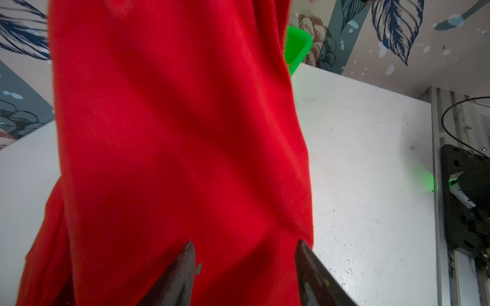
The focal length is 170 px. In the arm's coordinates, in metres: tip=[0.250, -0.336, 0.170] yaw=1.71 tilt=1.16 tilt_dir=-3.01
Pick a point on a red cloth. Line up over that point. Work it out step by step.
Red cloth: pixel (210, 69)
Spot straight below the gripper: (242, 279)
Gap right in the image ~ -0.018 m
Gap up in the image ~ 0.074 m
Image right, in the arm's axes = (cos(yaw), sin(yaw)) = (cos(1.71), sin(1.71)) = (-0.139, 0.990)
Image up, in the arm's axes = (-sin(yaw), cos(yaw)) = (-0.990, -0.139)
Move = gap right * image right + gap up * image up = -0.018 * (-0.139, 0.990) + 0.074 * (-0.990, -0.139) = (-0.071, -0.028) m
Goal = tip + move = (0.250, -0.336) + (-0.071, -0.028) = (0.179, -0.364) m
Length of the move = sqrt((-0.071)**2 + (-0.028)**2) = 0.076 m
Already lined up (within 0.02 m)? 0.076 >= 0.02, so no
